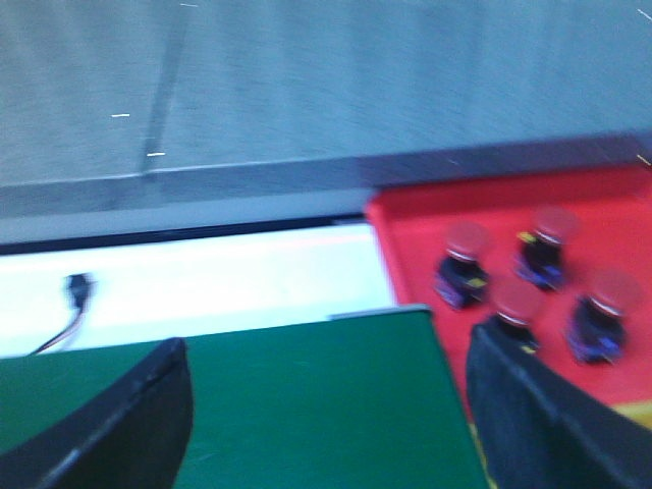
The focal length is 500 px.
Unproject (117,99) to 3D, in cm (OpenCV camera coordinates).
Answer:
(-22.6, -14.7, 55.6)

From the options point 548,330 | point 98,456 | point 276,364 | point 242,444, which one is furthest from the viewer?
point 548,330

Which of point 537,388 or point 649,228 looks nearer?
point 537,388

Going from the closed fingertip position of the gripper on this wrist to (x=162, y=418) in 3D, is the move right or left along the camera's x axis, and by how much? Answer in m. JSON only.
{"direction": "left", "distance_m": 0.034}

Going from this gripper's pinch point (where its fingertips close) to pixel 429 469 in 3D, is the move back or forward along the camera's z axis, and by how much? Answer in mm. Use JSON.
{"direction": "forward", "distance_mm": 173}

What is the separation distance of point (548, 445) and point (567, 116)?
0.498 meters

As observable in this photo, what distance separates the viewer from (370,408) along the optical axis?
0.317 metres

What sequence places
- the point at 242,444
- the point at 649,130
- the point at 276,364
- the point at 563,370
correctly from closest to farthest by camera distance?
the point at 242,444 → the point at 276,364 → the point at 563,370 → the point at 649,130

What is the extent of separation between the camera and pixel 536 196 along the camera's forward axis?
0.533 m

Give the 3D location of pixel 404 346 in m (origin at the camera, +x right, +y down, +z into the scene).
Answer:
(0.057, 0.079, 0.348)

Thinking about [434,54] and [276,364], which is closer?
[276,364]

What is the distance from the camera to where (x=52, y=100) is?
558 millimetres

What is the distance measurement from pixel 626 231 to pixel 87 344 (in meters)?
0.529

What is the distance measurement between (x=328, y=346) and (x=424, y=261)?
0.184m

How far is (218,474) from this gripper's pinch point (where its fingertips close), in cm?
21.4

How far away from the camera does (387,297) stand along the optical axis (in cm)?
47.0

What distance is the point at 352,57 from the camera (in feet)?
2.032

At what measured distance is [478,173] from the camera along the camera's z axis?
49.8cm

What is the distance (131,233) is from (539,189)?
430mm

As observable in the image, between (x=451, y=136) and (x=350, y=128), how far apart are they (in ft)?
0.323

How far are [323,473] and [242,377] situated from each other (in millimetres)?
81

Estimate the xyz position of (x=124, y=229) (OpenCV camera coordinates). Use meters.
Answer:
(-0.206, -0.003, 0.524)

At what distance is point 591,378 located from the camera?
399 mm

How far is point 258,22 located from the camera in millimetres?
703

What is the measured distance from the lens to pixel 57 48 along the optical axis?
660mm

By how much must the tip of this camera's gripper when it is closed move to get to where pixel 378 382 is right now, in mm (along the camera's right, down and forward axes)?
(33, 66, 213)

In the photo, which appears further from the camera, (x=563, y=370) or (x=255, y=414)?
(x=563, y=370)
